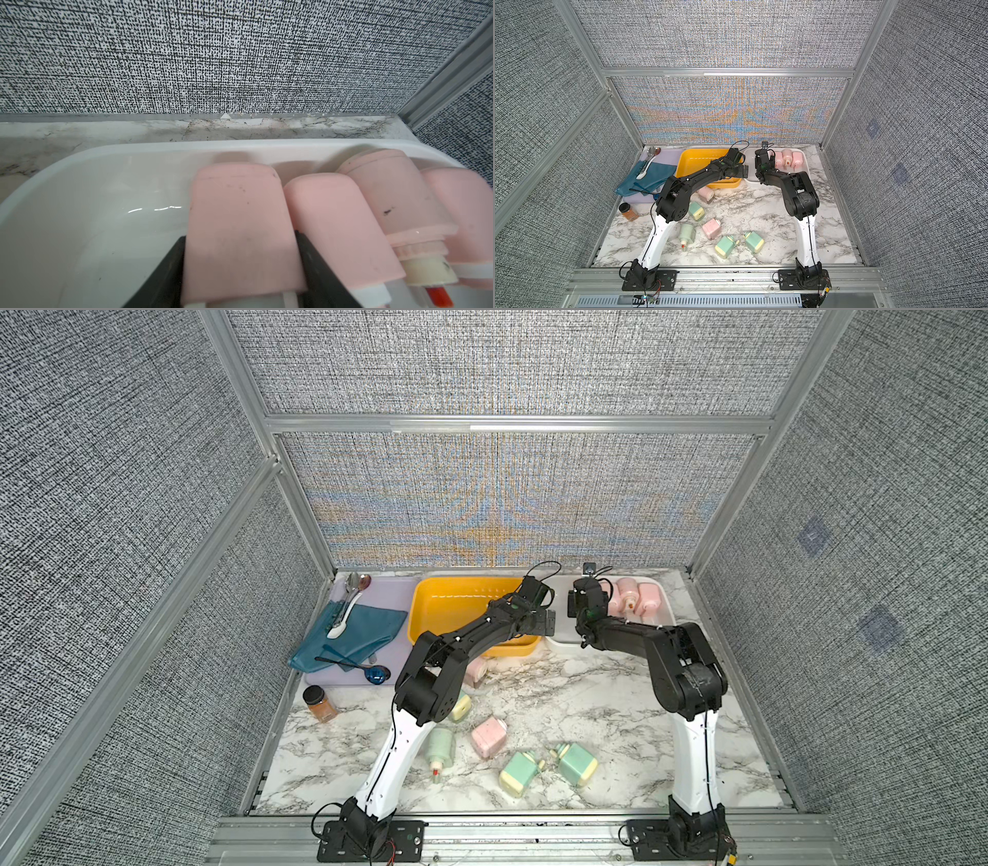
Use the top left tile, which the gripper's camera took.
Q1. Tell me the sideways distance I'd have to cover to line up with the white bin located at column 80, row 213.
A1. Approximately 5 in to the left.

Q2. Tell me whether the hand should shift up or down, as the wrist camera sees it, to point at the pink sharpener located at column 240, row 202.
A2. Needs to go up.

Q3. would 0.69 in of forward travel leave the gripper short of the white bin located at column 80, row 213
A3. Yes

